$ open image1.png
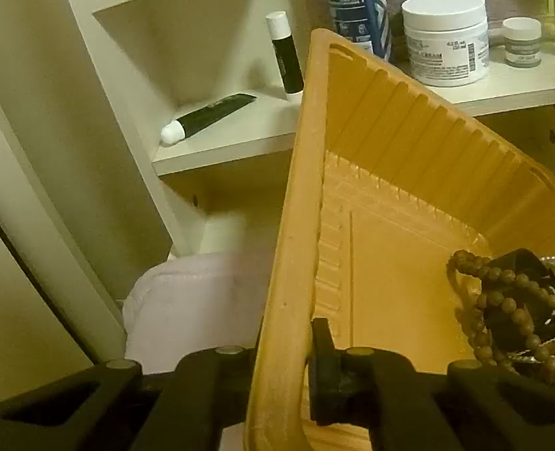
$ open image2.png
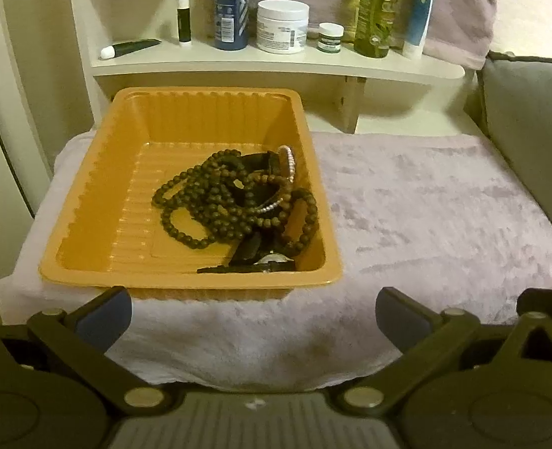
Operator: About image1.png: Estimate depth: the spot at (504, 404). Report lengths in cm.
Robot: 7.4 cm
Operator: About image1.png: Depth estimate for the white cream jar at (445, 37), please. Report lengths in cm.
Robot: 30.9 cm
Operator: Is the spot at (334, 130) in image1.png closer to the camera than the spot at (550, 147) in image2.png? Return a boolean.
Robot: True
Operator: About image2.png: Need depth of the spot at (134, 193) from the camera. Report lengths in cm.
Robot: 36.3 cm
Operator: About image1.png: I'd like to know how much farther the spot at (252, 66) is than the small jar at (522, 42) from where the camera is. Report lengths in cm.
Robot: 8.2 cm
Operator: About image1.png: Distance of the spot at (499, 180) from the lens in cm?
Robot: 32.5 cm
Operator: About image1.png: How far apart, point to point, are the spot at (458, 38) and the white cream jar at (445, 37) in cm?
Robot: 0.9 cm
